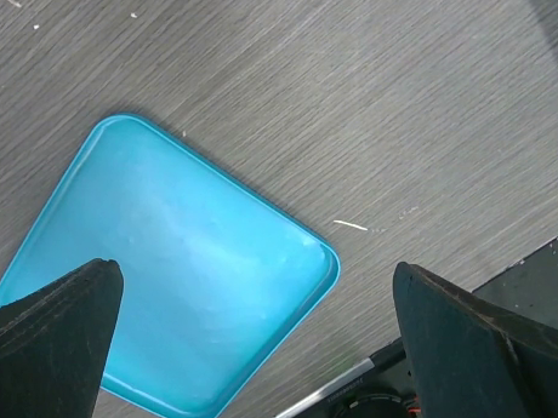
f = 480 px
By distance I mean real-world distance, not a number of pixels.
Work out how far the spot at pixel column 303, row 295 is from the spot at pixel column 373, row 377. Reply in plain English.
Roughly 3.7 inches.

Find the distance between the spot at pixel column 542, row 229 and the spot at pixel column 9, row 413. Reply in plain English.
approx 13.6 inches

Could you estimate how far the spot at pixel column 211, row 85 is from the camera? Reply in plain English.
I'd estimate 11.2 inches.

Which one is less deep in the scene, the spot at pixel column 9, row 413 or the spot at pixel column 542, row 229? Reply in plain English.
The spot at pixel column 9, row 413, it seems.

